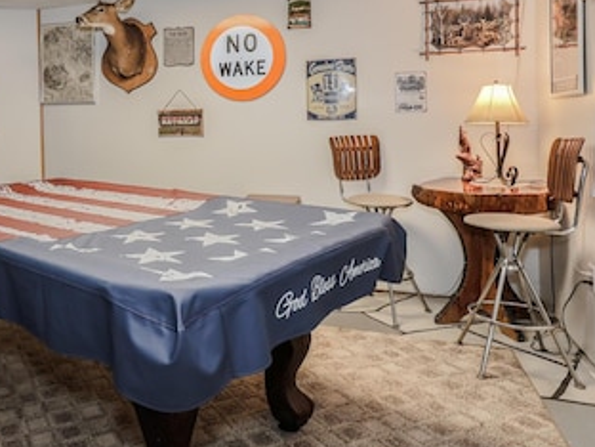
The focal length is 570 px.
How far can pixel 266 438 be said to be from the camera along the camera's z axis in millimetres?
2347

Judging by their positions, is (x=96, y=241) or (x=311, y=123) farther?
(x=311, y=123)

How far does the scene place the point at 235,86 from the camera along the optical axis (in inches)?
173

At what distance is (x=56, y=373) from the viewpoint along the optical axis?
276 centimetres

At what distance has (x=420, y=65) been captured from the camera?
162 inches

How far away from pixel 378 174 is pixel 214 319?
3.03 metres

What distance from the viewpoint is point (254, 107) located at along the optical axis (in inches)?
174

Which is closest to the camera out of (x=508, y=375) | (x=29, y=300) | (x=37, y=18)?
(x=29, y=300)

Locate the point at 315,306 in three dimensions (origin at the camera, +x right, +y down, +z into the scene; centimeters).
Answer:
(4, 25, 185)

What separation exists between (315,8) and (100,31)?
170cm

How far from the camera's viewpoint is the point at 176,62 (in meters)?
4.46

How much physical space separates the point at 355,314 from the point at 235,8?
245 cm

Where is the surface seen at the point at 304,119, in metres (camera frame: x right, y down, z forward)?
(0.03, -0.80, 4.33)

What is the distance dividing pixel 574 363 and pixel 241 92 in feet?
8.99

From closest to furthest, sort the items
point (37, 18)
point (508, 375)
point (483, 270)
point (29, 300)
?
point (29, 300)
point (508, 375)
point (483, 270)
point (37, 18)

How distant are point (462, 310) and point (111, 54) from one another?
3273 mm

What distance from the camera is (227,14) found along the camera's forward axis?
4.32m

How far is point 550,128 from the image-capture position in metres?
3.80

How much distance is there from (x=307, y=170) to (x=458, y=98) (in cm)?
115

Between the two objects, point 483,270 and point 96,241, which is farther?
point 483,270

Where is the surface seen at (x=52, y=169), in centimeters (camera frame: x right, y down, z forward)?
(-227, -50, 491)

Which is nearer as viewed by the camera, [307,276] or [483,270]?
[307,276]

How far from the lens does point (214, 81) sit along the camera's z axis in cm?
442
